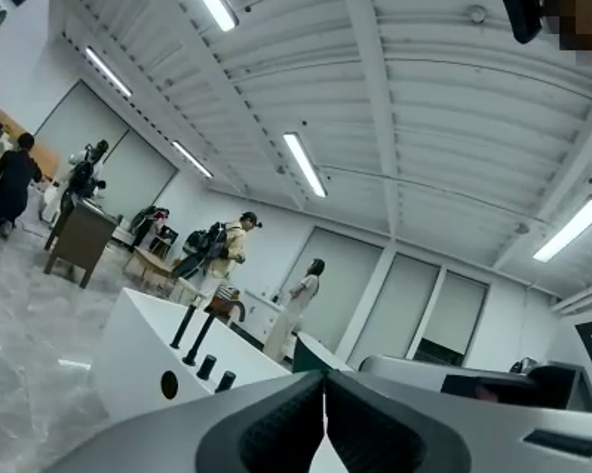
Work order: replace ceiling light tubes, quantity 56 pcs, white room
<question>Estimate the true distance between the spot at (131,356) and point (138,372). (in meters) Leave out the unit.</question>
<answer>0.10</answer>
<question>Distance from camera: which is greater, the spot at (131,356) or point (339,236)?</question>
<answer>point (339,236)</answer>
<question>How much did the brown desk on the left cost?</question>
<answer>Can't tell from the photo</answer>
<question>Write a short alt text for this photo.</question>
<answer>A tilted wrist-camera view past dark gripper jaws of a white room with several people, some wearing backpacks.</answer>
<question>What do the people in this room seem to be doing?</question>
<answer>Possibly working with wearable gear; it's not clear</answer>
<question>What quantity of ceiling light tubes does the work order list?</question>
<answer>The work order lists 56 pcs of ceiling light tubes.</answer>
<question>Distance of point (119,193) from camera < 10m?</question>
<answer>yes</answer>
